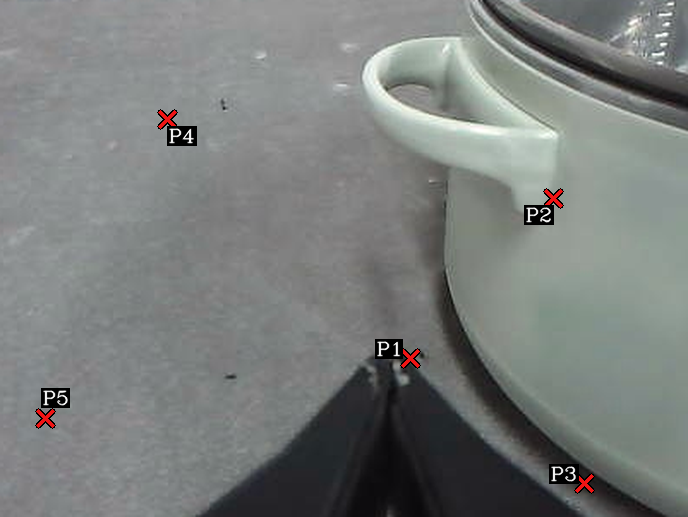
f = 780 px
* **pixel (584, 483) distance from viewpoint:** 0.255 m
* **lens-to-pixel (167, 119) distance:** 0.488 m
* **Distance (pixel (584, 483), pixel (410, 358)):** 0.082 m
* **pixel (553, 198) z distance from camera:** 0.200 m
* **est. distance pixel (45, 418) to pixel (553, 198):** 0.203 m
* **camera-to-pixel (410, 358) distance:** 0.308 m
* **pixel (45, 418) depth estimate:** 0.296 m
